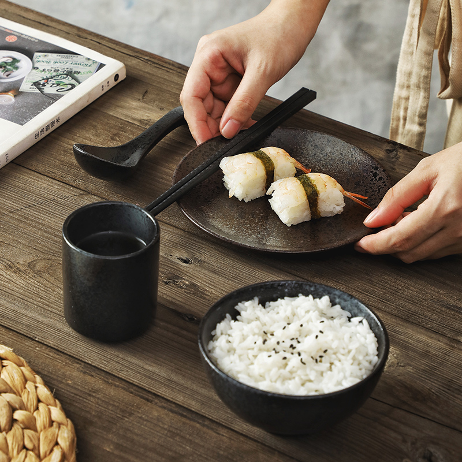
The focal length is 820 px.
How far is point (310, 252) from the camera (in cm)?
68.3
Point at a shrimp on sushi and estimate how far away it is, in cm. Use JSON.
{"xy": [308, 198], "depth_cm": 71.0}
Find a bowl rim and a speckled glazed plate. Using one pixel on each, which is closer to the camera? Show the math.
Bowl rim: pixel (284, 395), depth ~ 51.6 cm
Speckled glazed plate: pixel (260, 211), depth ~ 73.6 cm
Depths: 51.6 < 73.6
Closer to the camera: bowl rim
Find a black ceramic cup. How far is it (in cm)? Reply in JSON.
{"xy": [110, 269], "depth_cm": 56.4}
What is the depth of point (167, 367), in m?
0.603
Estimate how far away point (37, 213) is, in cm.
71.5
